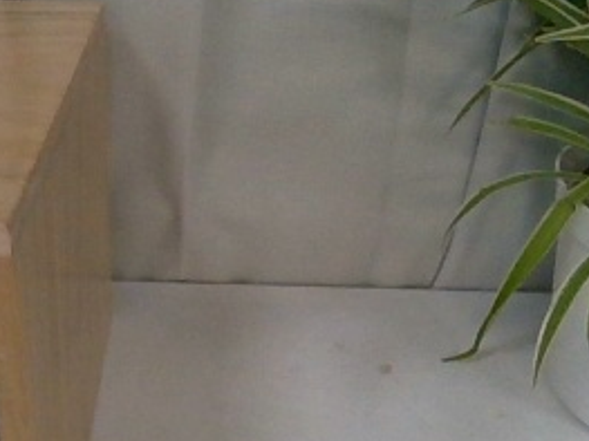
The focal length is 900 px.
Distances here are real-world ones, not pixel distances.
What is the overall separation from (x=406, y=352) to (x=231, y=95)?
19.6cm

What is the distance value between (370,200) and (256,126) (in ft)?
0.307

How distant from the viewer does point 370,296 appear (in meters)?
0.637

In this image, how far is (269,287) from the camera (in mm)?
636

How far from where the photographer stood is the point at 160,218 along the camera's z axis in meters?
0.595

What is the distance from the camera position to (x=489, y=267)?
641 mm

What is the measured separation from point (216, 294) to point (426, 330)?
14.2 centimetres

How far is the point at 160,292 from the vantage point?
2.038ft

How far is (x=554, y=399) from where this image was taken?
55.7 cm

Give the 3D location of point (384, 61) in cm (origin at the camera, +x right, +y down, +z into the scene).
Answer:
(5.1, -9.4, 55.4)

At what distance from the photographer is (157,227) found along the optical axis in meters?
0.599

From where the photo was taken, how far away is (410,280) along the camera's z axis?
64.5 cm

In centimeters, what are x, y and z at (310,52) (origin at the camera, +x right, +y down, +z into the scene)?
(0.8, -10.0, 54.7)

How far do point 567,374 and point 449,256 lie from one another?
127mm

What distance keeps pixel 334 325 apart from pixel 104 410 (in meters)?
0.171

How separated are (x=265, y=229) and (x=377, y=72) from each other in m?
0.129

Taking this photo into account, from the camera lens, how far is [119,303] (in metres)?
0.603

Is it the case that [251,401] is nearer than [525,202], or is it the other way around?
[251,401]

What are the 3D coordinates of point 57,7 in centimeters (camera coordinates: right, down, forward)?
(-13.1, -11.8, 48.3)
